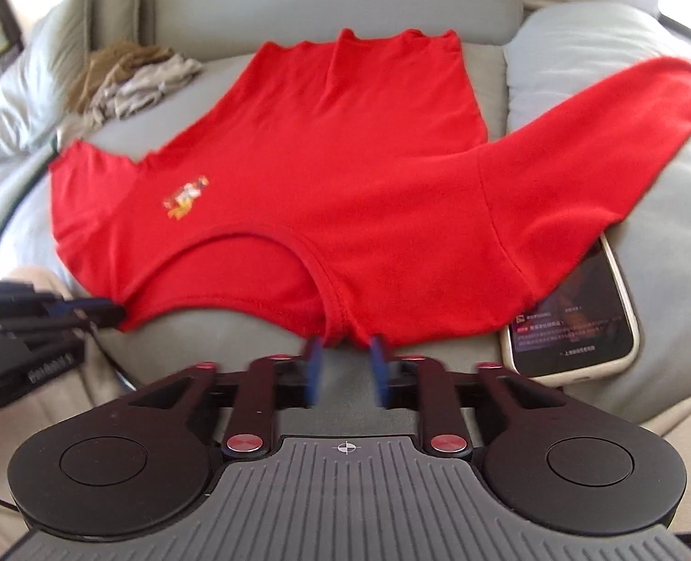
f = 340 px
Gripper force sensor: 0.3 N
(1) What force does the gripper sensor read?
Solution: The gripper force sensor reads 0.3 N.
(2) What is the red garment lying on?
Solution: The red garment is lying on a grey cushioned seat.
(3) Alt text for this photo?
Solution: Red shirt spread out before a gripper
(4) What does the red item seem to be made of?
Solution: It seems to be made of soft fabric.
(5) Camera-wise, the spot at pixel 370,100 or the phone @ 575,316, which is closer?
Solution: the phone @ 575,316
